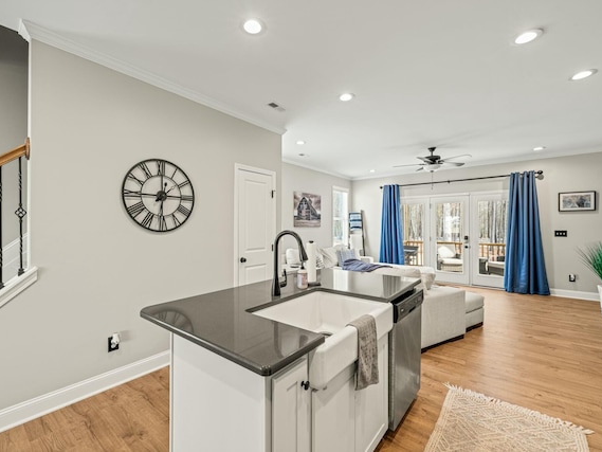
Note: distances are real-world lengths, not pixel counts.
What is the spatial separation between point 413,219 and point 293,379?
22.1 feet

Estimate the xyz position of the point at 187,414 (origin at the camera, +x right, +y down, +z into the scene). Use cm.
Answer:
(-51, 85, 126)

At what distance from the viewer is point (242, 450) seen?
1.02 metres

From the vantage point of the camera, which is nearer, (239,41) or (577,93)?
(239,41)

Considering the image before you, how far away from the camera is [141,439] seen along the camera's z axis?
1748 mm

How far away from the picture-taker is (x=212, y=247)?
3040mm

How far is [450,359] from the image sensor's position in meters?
2.98

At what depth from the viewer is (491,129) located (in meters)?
4.17

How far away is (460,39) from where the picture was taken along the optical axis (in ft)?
7.05

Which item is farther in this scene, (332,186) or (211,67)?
(332,186)

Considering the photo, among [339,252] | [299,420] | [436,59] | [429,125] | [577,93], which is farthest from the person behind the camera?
[339,252]

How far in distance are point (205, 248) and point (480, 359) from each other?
3.02 metres

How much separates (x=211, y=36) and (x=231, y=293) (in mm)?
1811

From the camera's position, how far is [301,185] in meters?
6.15

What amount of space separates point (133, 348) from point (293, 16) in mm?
2863

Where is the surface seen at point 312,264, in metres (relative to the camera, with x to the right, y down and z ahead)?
(0.07, 0.26, 1.97)

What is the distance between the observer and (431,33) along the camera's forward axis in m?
2.07

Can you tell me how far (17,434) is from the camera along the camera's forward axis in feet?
5.69

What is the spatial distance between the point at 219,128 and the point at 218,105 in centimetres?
24

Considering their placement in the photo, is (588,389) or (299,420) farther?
(588,389)

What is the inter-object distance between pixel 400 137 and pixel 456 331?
2785 mm

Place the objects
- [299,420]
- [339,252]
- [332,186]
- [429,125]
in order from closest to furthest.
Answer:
[299,420]
[429,125]
[339,252]
[332,186]

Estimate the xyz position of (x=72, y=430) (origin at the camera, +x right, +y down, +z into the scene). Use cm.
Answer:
(-150, 133, 179)
